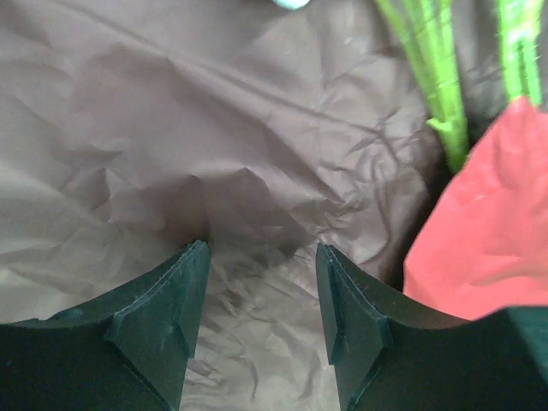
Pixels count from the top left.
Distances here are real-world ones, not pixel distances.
pixel (115, 334) distance from pixel (339, 176): 12 cm
pixel (327, 178) distance from pixel (387, 282): 7 cm
pixel (84, 122) distance from pixel (27, 26): 3 cm
camera range to pixel (27, 26): 11 cm
